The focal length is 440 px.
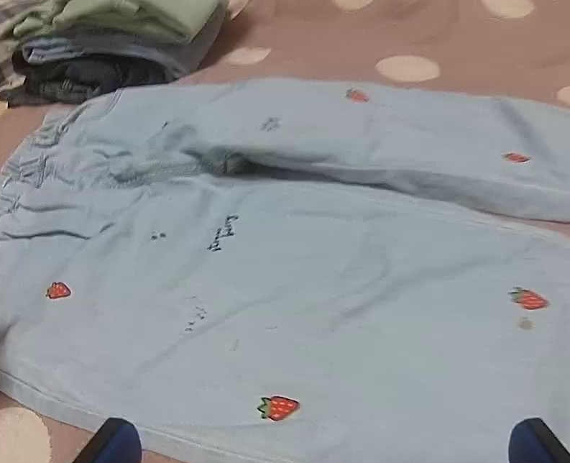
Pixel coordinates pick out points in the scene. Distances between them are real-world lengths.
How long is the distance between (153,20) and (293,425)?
0.417m

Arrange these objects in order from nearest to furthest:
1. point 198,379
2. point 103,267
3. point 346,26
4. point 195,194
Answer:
1. point 198,379
2. point 103,267
3. point 195,194
4. point 346,26

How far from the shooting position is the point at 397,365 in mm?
191

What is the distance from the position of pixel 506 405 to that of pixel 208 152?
23.9cm

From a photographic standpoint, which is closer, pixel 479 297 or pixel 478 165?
pixel 479 297

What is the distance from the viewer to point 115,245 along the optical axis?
268 mm

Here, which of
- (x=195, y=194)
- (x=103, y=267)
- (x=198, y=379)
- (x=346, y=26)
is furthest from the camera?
(x=346, y=26)

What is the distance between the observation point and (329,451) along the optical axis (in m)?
0.165

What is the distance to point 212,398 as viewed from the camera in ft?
0.620

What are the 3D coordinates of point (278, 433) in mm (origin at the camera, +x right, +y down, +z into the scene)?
(-4, 85, 173)

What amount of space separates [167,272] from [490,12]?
1.539 ft

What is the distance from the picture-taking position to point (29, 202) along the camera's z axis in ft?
1.037

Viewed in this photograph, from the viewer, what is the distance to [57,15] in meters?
0.404

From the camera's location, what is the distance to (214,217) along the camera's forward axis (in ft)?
0.905

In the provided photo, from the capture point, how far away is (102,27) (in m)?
0.425

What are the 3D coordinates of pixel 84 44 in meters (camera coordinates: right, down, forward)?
(-0.230, -0.219, 0.433)

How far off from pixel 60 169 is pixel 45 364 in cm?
19.3

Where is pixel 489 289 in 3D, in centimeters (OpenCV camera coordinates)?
(10.9, 2.9, 21.5)

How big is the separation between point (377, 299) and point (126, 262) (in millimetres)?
150

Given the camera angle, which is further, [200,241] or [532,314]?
[200,241]

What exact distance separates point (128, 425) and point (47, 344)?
15.4 cm

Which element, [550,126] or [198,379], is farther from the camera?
[550,126]

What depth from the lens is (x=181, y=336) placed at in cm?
21.6
